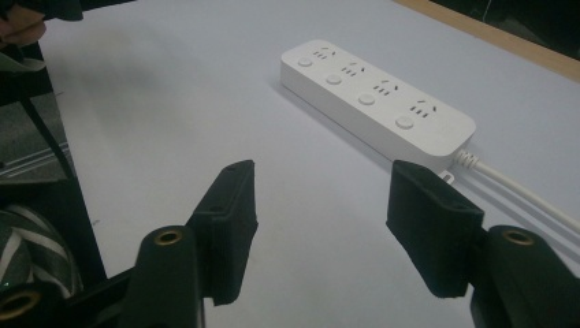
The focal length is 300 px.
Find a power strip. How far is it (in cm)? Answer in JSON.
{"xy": [375, 103], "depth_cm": 26.9}
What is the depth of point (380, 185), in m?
0.248
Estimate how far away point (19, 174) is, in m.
1.161
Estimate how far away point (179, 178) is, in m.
0.252
